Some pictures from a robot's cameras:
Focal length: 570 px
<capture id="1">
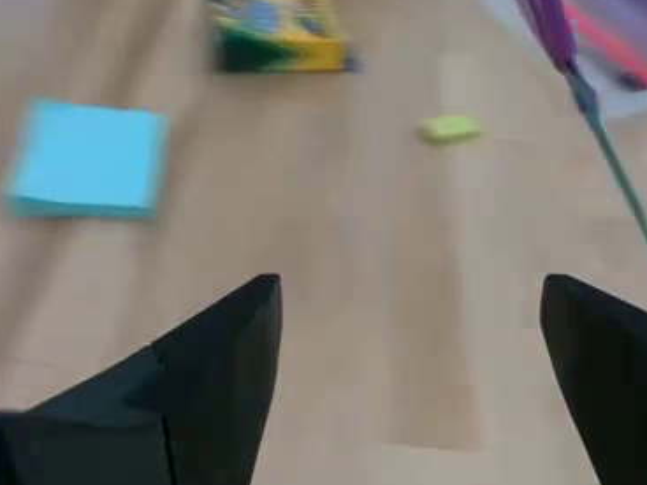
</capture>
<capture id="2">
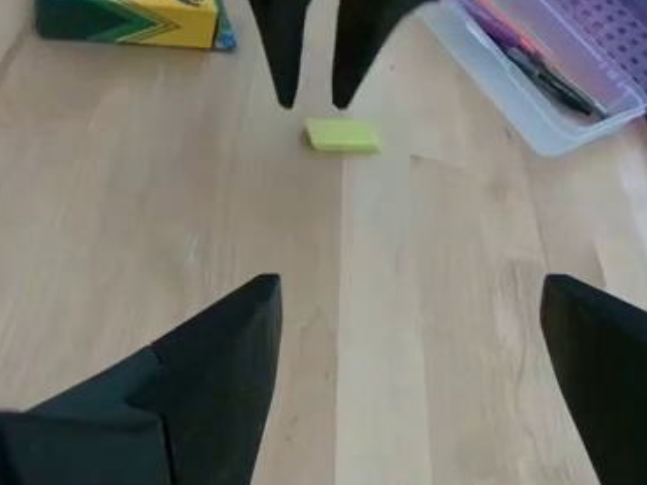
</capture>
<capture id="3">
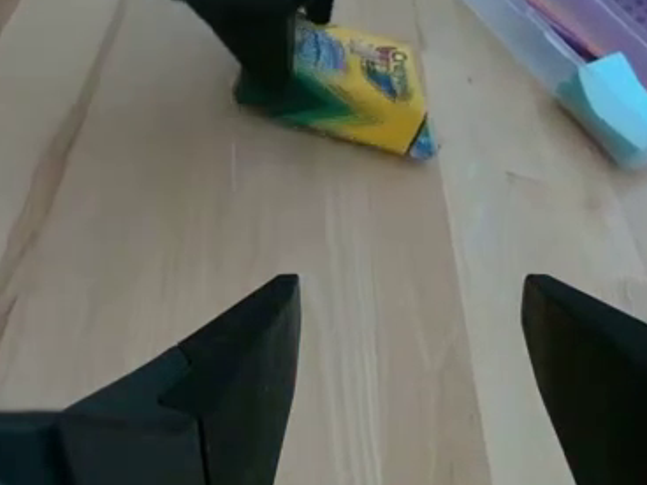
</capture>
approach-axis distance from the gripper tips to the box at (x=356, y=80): 19.5 cm
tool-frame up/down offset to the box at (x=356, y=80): 1.0 cm up
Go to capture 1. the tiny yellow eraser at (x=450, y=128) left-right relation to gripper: Right
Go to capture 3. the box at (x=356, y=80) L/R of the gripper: Left
